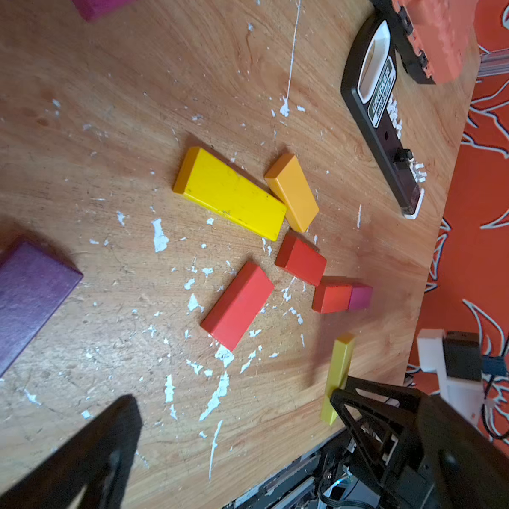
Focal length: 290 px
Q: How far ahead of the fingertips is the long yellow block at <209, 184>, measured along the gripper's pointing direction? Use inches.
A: 4.6 in
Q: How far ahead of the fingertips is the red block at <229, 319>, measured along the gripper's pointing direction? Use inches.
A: 4.2 in
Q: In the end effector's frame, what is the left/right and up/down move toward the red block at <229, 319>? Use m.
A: 0.037 m left and 0.055 m down
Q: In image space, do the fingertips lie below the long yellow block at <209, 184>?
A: yes
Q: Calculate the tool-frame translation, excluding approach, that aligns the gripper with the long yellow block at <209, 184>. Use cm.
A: 4.3 cm left and 3.9 cm up
